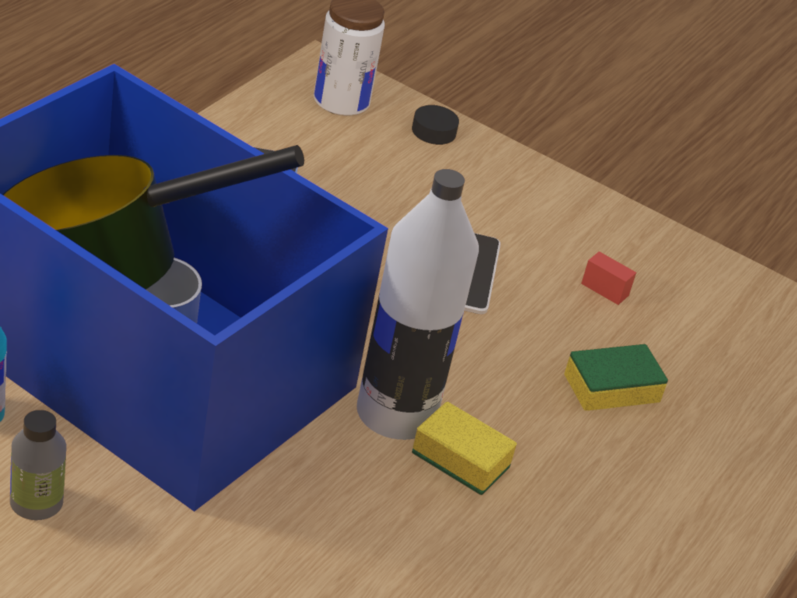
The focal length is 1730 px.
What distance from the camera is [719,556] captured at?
177.1 cm

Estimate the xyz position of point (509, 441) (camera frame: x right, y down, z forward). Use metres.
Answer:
(0.115, 0.148, 1.795)

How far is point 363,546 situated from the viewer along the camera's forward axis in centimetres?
170.2

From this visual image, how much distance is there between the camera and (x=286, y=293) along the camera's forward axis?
1.634 metres

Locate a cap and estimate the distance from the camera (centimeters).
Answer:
[435,124], 225.1 centimeters

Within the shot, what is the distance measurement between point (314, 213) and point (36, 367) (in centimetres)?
32.4

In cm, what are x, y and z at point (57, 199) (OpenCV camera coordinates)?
(-36.6, -10.7, 185.9)

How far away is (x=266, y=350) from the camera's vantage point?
5.415 ft

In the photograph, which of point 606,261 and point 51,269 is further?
point 606,261

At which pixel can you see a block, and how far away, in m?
(609,278), 2.051 m

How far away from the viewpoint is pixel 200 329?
5.166 ft

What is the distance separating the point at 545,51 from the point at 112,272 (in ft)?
7.620

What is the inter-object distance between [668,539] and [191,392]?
1.713ft

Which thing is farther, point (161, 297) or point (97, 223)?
point (161, 297)

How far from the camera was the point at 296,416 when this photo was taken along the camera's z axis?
178.6 centimetres

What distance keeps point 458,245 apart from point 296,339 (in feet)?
0.601

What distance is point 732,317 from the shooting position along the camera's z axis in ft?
6.821

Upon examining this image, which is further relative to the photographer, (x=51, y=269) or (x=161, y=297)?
(x=161, y=297)

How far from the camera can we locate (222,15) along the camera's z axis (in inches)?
145.52
